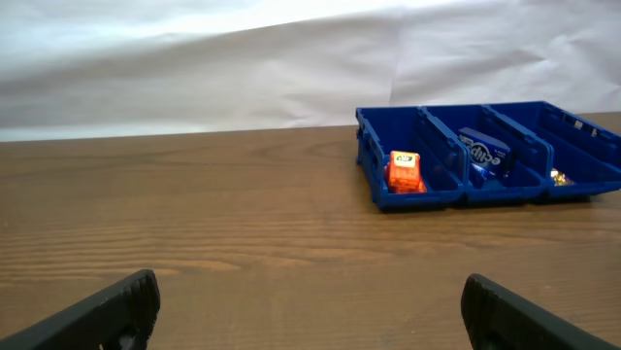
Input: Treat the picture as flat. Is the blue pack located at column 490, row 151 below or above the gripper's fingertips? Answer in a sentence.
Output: The blue pack located at column 490, row 151 appears above the gripper's fingertips in the picture.
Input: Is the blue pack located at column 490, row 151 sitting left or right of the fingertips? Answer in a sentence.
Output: In this image, the blue pack located at column 490, row 151 sits on the gripper's right.
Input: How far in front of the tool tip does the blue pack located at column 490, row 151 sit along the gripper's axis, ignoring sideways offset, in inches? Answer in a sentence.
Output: Along the tool axis, the blue pack located at column 490, row 151 sits beyond the tool tip by 13.1 in.
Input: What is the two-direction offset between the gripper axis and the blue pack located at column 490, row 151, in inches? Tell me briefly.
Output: You'd move 9.0 in to the right and 3.3 in down.
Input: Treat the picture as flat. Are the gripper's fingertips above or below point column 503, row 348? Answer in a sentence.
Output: In the picture, the gripper's fingertips are above point column 503, row 348.
